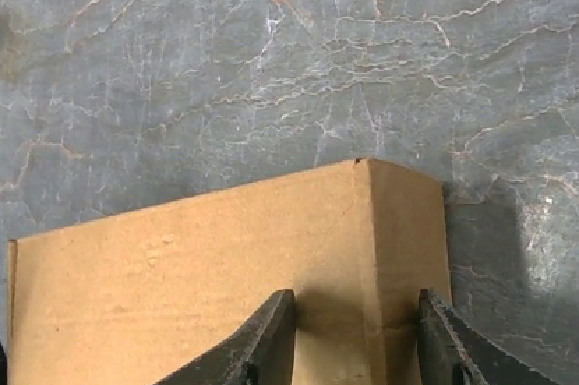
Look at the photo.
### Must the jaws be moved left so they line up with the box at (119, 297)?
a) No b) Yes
b

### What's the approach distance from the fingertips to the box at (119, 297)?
2.6 cm.

